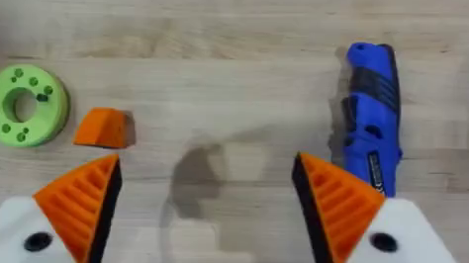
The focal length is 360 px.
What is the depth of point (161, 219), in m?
0.389
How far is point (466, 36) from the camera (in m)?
0.382
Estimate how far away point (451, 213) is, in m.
0.374
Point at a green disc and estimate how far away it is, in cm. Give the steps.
Pixel: (21, 79)
Endpoints: (25, 64), (25, 146)
Size in the image = 146 - 64 = 82 px
True size ~ 8.7 cm
Depth = focal length * true size / size in the image = 360 * 8.7 / 82 = 38.2 cm
